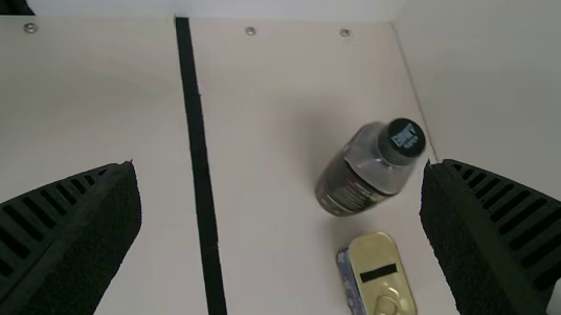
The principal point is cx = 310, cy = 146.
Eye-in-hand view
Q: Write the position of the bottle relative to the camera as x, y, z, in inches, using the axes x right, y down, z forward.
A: (2.1, 0.9, 14.9)
